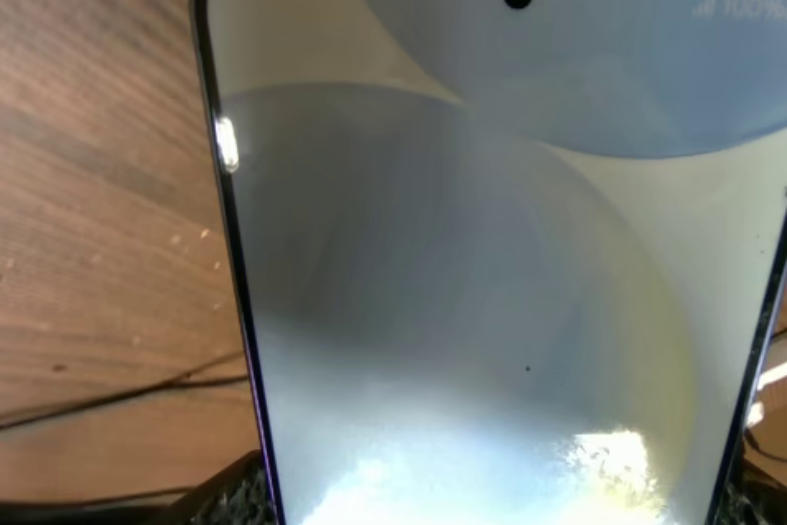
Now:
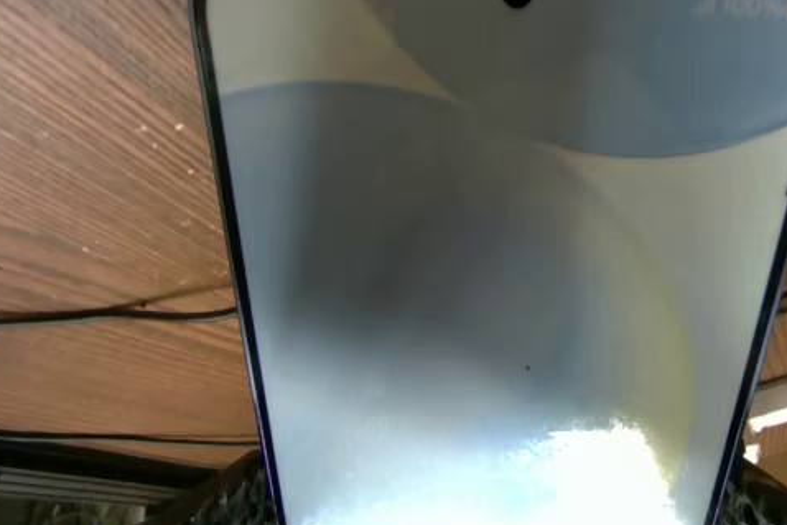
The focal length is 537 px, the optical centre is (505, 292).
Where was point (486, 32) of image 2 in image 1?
moved
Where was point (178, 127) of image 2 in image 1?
[204, 233]
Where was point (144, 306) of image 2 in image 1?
[190, 377]
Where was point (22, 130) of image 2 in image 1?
[81, 259]
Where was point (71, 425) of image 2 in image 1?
[133, 487]
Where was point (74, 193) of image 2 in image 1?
[125, 298]
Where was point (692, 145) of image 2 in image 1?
moved
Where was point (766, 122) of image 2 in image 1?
moved
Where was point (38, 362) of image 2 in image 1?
[102, 439]
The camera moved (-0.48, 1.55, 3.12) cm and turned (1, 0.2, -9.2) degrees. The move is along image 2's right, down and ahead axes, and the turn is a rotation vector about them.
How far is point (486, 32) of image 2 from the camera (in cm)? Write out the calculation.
Match in image 1: it moved, so can't triangulate
Depth by eye: about 5.6 cm
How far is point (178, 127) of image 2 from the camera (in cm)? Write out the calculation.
Match in image 1: (204, 233)
Lens distortion: small
With the camera's turn undone = (204, 233) rotated by (-1, -0.2, 9.2) degrees = (215, 195)
Shift in y = 195 - 127 = 68 px
Pixels from centre = 195 - 292 = -97 px
Depth = (focal length * move down - pixels from centre * move ahead) / shift = (537 * 1.55 - (-97) * 3.12) / 68 = (832.35 - (-302.64)) / 68 = 1134.99 / 68 = 16.7 cm
